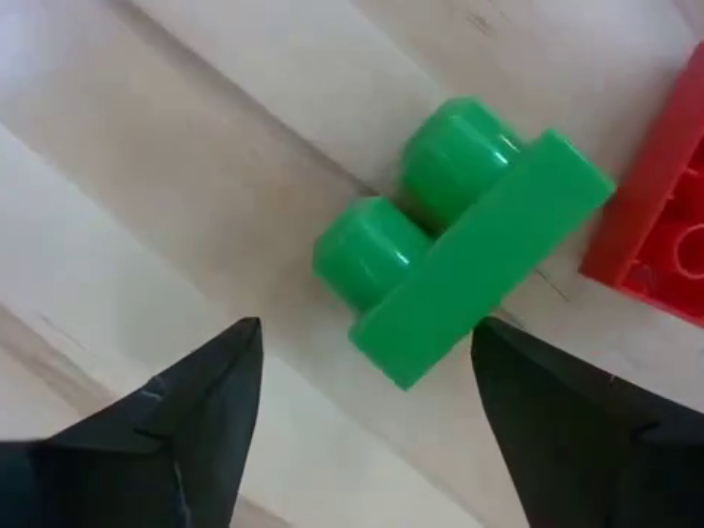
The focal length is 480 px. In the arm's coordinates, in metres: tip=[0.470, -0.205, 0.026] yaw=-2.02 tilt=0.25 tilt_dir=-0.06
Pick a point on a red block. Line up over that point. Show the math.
Red block: pixel (703, 220)
Spot straight below the gripper: (378, 339)
Error right in the image ≈ 0.074 m
Error up in the image ≈ 0.028 m
Image right, in the arm's axes = (cos(yaw), sin(yaw)) = (cos(-2.02), sin(-2.02)) = (-0.434, -0.901)
Image up, in the arm's axes = (-sin(yaw), cos(yaw)) = (0.901, -0.434)
Move = error right × image right + error up × image up = 0.074 × (-0.434, -0.901) + 0.028 × (0.901, -0.434) = (-0.007, -0.079) m
Goal = tip + move = (0.470, -0.205) + (-0.007, -0.079) = (0.463, -0.284) m
Length of the move = √((-0.007)² + (-0.079)²) = 0.079 m
Lined up before the move (within 0.02 m)? 0.079 ≥ 0.02, so no
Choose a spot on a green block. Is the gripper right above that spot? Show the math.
Green block: pixel (462, 241)
Spot straight below the gripper: (378, 339)
Error right in the image ≈ 0.018 m
Error up in the image ≈ 0.023 m
Image right, in the arm's axes = (cos(yaw), sin(yaw)) = (cos(-2.02), sin(-2.02)) = (-0.434, -0.901)
Image up, in the arm's axes = (-sin(yaw), cos(yaw)) = (0.901, -0.434)
Move = error right × image right + error up × image up = 0.018 × (-0.434, -0.901) + 0.023 × (0.901, -0.434) = (0.013, -0.026) m
Goal = tip + move = (0.470, -0.205) + (0.013, -0.026) = (0.483, -0.231) m
Length of the move = √(0.013² + (-0.026)²) = 0.029 m
Lined up (within 0.02 m)? 0.029 ≥ 0.02, so no
